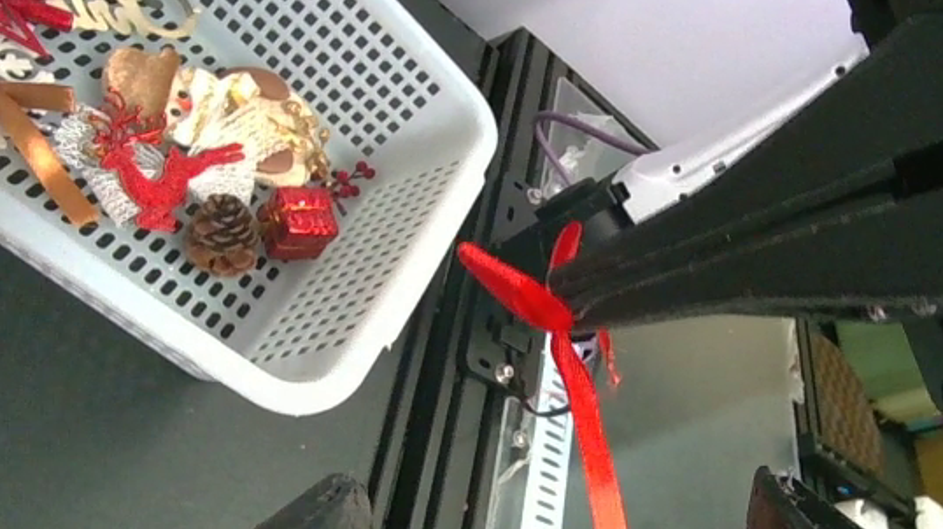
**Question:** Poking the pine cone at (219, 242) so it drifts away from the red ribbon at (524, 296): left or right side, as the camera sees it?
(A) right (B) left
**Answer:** A

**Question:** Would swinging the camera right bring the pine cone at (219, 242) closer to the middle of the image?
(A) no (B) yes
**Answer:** A

